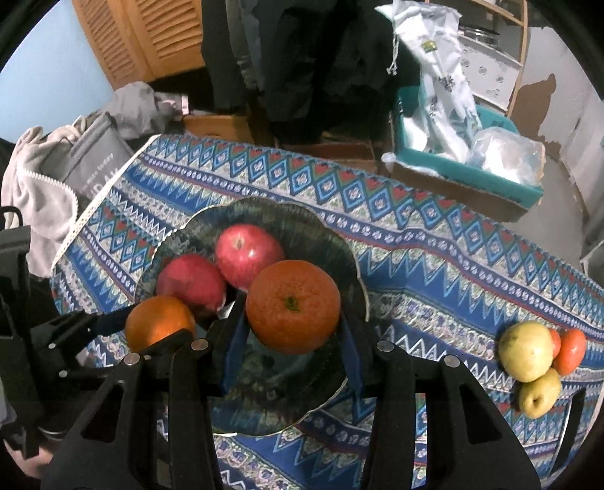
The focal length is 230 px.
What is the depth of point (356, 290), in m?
0.188
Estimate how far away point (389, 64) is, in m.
0.308
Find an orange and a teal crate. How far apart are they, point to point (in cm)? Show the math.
Orange: pixel (292, 303), depth ≈ 8.7 cm
Teal crate: pixel (470, 179), depth ≈ 31.6 cm
Difference in the image plane ≈ 35.0 cm
Depth difference = 31.6 - 8.7 = 22.9 cm
Distance = sqrt(difference in the image plane^2 + depth difference^2) = sqrt(35.0^2 + 22.9^2) = 41.8 cm
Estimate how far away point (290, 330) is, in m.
0.086
